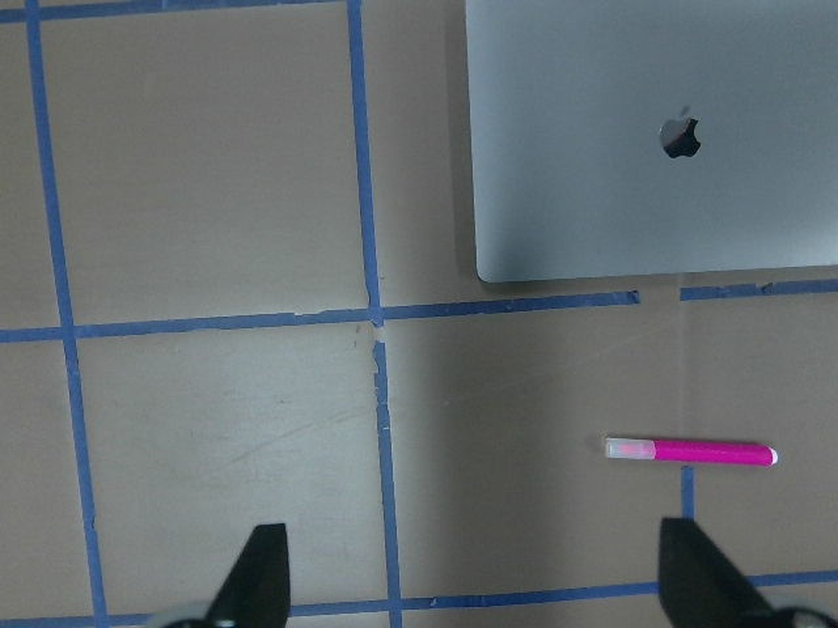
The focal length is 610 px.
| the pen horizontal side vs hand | right |
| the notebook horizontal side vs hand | right |
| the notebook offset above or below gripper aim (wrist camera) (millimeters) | 133 up |
